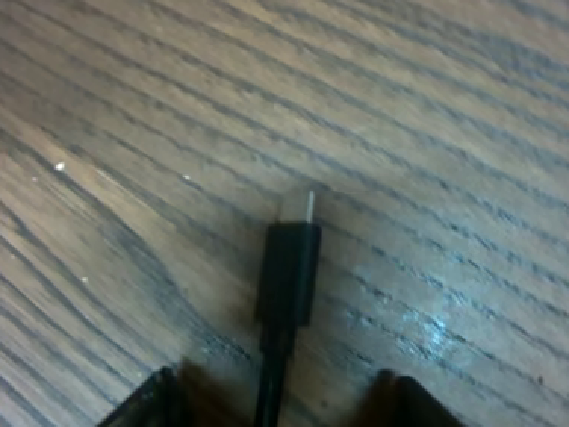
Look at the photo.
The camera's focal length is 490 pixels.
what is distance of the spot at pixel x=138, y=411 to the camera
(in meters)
0.074 meters

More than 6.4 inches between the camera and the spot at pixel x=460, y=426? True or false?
False

